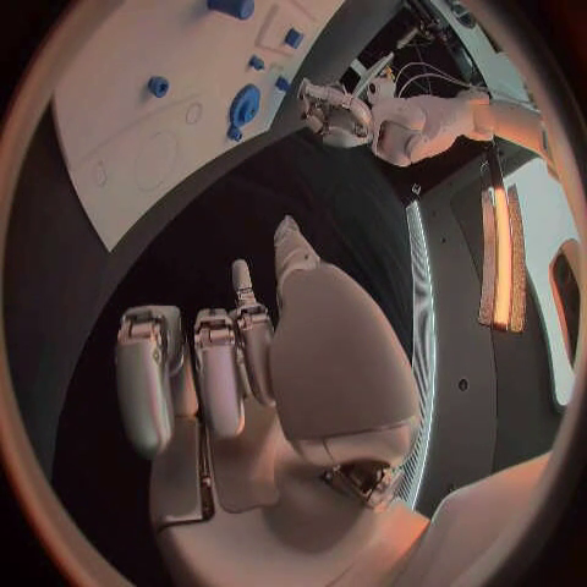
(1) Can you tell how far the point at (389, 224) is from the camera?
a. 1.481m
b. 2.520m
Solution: a
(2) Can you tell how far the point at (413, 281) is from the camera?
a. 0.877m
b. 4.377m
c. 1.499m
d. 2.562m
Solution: c
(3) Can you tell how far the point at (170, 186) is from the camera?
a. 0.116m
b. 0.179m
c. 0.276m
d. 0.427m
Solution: b
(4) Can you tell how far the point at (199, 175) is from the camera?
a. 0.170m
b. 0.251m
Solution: b
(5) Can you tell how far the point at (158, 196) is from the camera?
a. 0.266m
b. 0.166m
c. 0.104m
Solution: b
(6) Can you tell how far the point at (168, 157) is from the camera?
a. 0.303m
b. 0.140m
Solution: b
